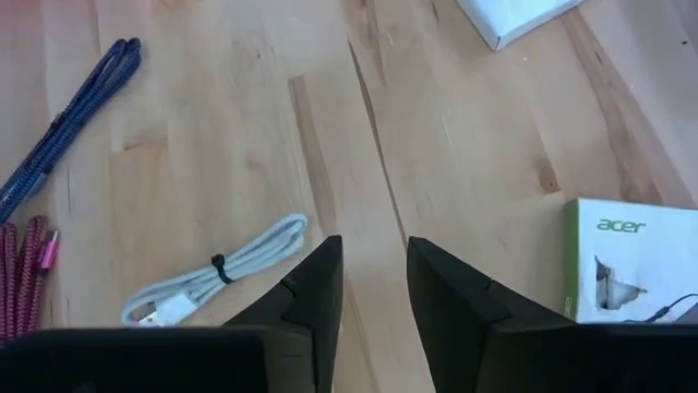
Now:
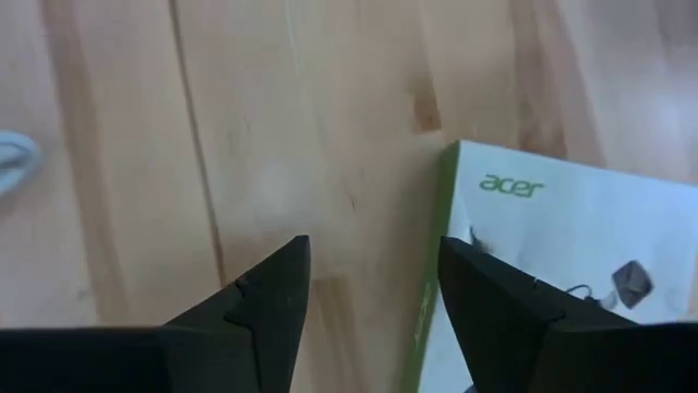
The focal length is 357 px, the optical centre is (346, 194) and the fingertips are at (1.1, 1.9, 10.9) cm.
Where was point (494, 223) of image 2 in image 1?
[612, 253]
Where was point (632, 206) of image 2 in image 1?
out of view
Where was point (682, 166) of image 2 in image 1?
out of view
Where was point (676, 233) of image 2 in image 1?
out of view
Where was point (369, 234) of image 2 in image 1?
[517, 266]
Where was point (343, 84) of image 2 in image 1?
[486, 166]
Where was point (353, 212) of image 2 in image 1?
[504, 251]
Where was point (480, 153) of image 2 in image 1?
[593, 205]
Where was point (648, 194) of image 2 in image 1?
out of view
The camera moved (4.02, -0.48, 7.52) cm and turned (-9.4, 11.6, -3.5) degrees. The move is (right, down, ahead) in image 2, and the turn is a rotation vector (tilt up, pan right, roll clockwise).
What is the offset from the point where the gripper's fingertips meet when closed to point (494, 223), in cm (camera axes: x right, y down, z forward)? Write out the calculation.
Match in image 1: (612, 253)
Lens distortion: small
With the camera's turn undone = (612, 253) rotated by (9.4, -11.6, 3.5) degrees = (508, 202)
Shift in y = 202 - 223 = -21 px
Pixels from centre = 202 - 194 = 8 px
Depth = (focal length * move down - pixels from centre * move ahead) / shift = (357 * (-0.48) - 8 * 7.52) / (-21) = (-171.36 - 60.16) / (-21) = -231.52 / (-21) = 11.0 cm
Right of the camera = (x - centre x) * depth / focal length = (494 - 346) * 11.0 / 357 = 4.6 cm
Down from the camera = (y - centre y) * depth / focal length = (223 - 194) * 11.0 / 357 = 0.9 cm
From the fingertips = (right, down, depth) - fingertips = (4.6, 0.9, 11.0) - (1.1, 1.9, 10.9) = (3.5, -1.0, 0.1) cm
Between the fingers? maybe
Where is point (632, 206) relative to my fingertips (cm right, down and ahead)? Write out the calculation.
Match in image 1: out of view, so can't triangulate
Estimated depth ≈ 11.5 cm
Right of the camera = (x - centre x) * depth / focal length = (632 - 346) * 11.5 / 357 = 9.2 cm
Down from the camera = (y - centre y) * depth / focal length = (206 - 194) * 11.5 / 357 = 0.4 cm
From the fingertips = (right, down, depth) - fingertips = (9.2, 0.4, 11.5) - (1.1, 1.9, 10.9) = (8.1, -1.5, 0.6) cm
Between the fingers? no
